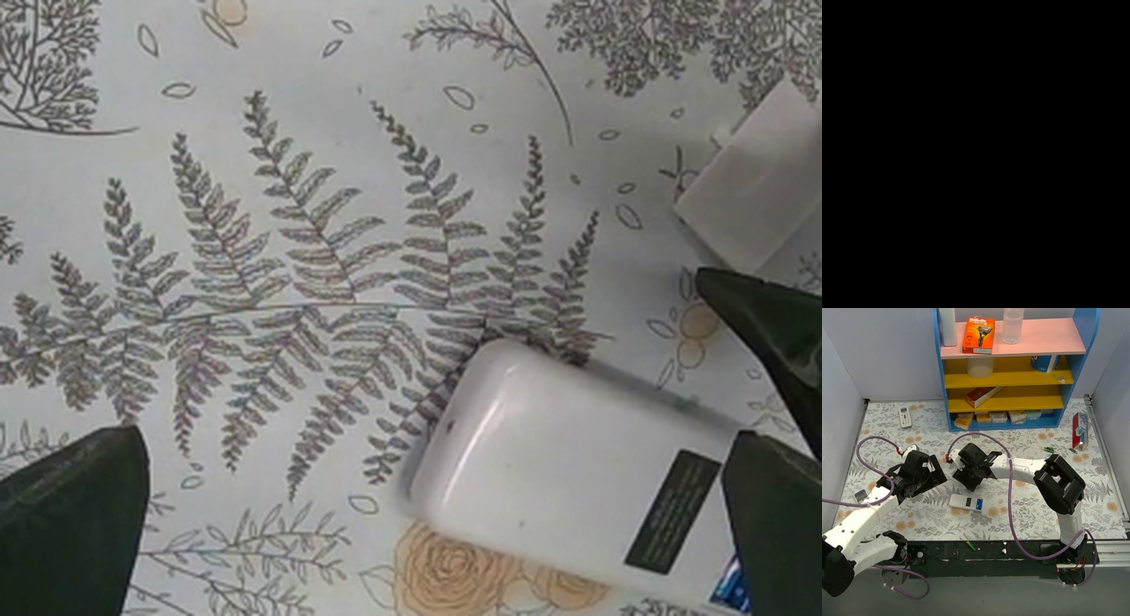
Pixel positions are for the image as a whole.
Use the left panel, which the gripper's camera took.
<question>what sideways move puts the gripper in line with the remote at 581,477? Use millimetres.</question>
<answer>37mm to the right</answer>
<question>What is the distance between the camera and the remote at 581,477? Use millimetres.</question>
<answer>268mm</answer>
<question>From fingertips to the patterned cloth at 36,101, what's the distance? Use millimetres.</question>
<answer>127mm</answer>
